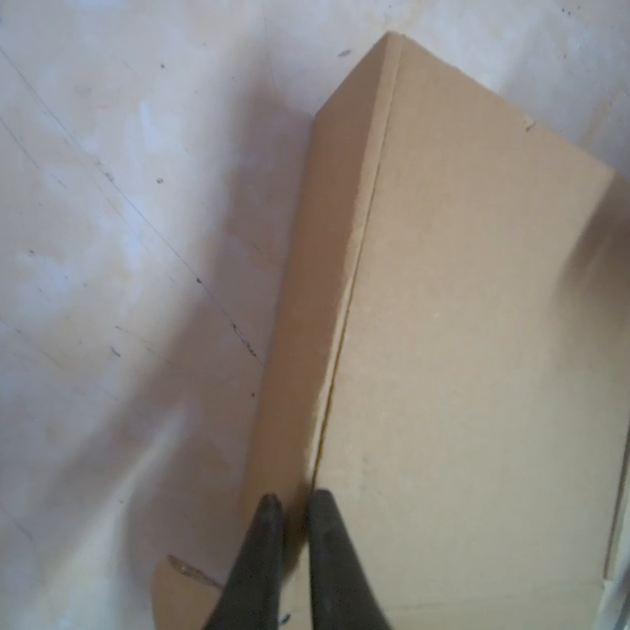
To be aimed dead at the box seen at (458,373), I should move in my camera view up.
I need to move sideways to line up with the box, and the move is 51 mm to the right.
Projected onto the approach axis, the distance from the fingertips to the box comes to 28 mm.
